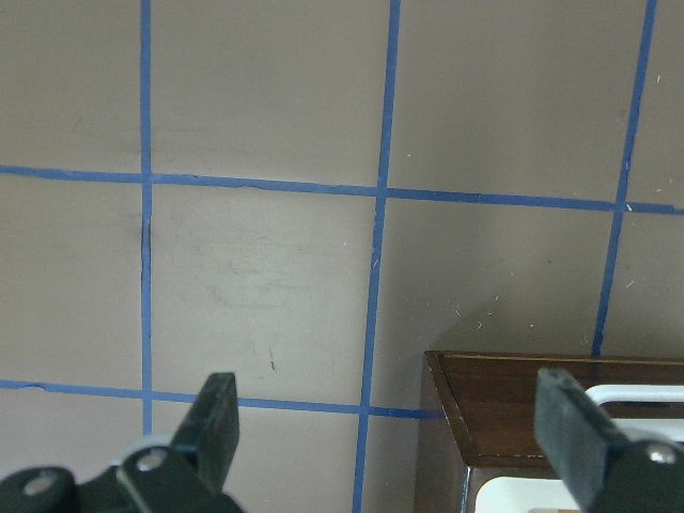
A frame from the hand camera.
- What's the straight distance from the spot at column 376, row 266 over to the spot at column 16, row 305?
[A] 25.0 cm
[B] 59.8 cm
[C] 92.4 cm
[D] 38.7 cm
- D
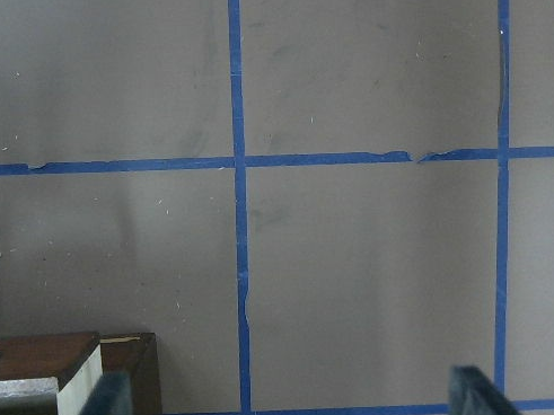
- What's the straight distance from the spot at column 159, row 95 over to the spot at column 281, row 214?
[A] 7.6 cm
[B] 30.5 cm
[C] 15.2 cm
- C
